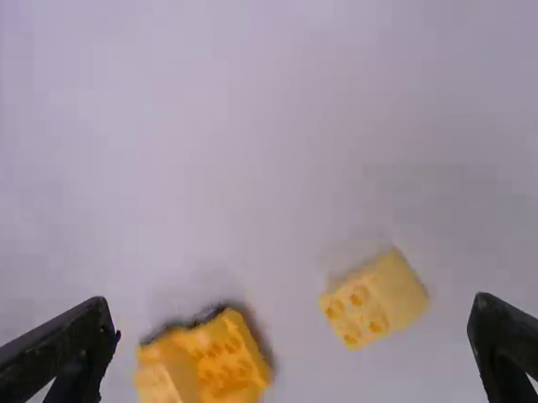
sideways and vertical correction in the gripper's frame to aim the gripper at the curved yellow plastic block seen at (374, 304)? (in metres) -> right: 0.041 m, down: 0.061 m
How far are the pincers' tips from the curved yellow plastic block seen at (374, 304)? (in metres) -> roughly 0.100 m
